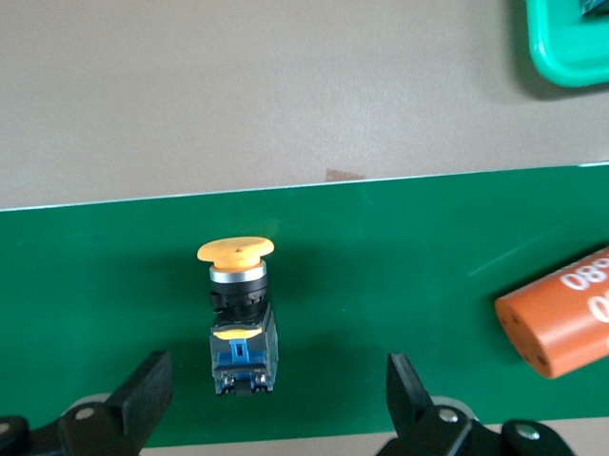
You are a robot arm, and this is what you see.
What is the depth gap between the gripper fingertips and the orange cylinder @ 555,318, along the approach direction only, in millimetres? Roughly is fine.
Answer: around 16 millimeters
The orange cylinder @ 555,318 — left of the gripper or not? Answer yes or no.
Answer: no
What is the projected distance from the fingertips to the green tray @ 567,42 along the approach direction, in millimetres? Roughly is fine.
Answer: around 115 millimeters
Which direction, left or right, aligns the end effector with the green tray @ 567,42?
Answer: right
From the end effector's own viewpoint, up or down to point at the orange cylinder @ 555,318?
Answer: up
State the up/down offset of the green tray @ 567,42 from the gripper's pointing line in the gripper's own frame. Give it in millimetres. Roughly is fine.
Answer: 180 millimeters up
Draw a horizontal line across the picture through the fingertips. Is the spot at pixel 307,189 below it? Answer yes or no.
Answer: no
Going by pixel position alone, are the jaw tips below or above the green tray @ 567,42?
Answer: below
